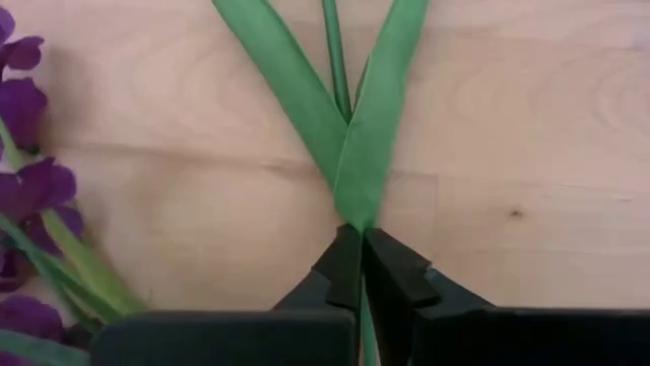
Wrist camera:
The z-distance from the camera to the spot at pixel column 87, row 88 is twelve centimetres.
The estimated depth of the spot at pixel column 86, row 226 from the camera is twelve centimetres.
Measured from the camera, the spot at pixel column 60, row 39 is twelve centimetres away.
